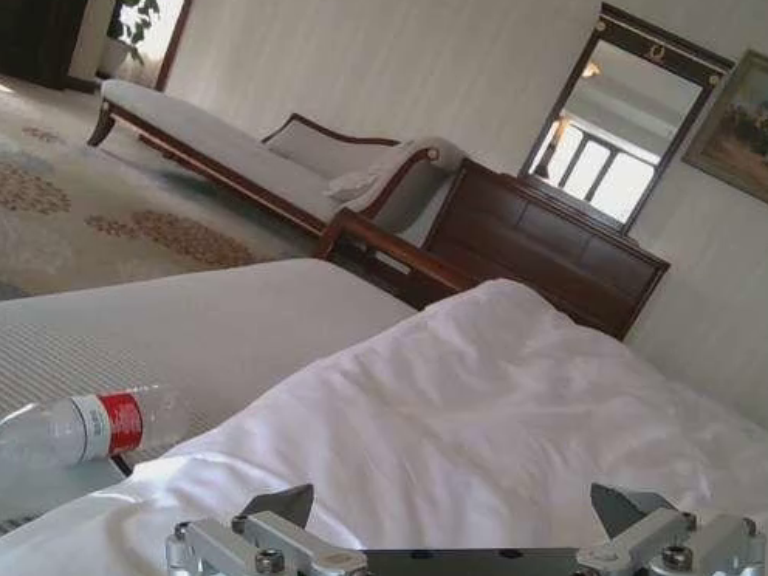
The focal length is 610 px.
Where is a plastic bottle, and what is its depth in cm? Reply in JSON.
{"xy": [68, 432], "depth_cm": 54.7}
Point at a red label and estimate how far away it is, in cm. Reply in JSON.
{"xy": [120, 406], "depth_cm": 58.8}
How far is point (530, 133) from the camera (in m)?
3.479
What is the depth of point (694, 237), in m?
3.373
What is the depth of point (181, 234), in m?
2.749
